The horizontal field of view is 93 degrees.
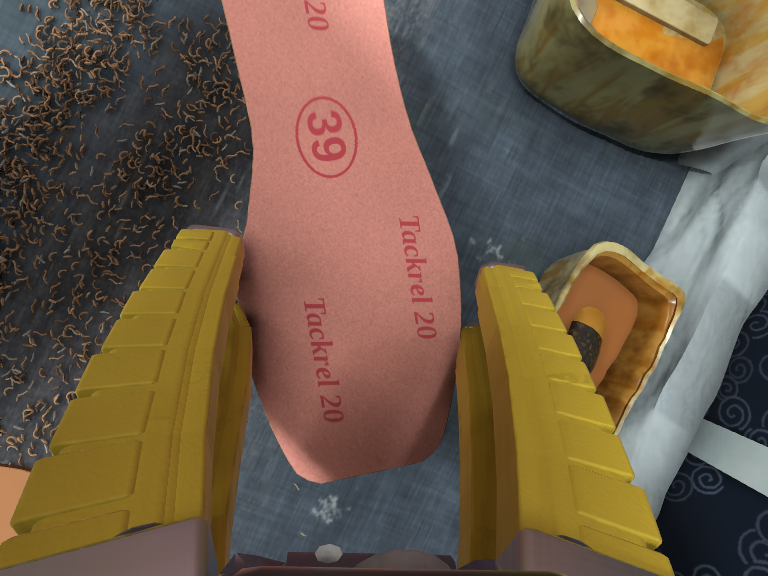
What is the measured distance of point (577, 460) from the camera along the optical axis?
71 mm

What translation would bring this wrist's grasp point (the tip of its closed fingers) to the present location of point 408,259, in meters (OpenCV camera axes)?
(0.020, -0.016, 0.005)

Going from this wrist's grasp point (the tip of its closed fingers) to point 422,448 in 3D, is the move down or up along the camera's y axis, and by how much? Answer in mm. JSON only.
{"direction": "down", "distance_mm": 64}

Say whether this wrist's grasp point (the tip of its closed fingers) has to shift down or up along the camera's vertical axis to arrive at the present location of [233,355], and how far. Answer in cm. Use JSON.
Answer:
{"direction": "down", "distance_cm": 1.8}

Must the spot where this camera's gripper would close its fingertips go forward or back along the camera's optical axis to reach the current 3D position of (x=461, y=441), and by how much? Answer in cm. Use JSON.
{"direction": "back", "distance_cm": 2.8}

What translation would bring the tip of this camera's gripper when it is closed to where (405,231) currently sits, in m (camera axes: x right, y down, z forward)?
(0.018, -0.027, 0.005)

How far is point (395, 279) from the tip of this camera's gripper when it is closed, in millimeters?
17

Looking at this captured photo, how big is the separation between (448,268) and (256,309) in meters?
0.080

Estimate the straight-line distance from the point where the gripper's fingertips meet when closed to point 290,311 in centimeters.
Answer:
2.9

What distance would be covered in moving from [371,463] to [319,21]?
0.592 ft

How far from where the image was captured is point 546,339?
0.337 ft

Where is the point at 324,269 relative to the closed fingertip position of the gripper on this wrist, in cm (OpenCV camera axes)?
(-1.5, -1.2, 0.2)

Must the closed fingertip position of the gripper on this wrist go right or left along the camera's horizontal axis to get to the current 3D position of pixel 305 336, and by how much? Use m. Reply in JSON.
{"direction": "left", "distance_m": 0.022}

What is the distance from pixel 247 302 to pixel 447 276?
0.270 feet

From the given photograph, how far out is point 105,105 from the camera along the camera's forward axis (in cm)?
23.4

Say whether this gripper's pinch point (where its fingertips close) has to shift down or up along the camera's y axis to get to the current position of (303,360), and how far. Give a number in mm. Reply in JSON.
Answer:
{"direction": "down", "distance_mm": 25}

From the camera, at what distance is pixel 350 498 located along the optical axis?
263 millimetres

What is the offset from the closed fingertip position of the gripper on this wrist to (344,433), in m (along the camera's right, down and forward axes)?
(-0.007, 0.056, 0.005)

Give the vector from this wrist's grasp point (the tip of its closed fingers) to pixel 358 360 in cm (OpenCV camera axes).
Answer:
(-0.1, 2.6, 0.4)

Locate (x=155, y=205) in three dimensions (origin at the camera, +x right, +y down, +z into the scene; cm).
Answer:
(-15.0, -5.4, 24.0)
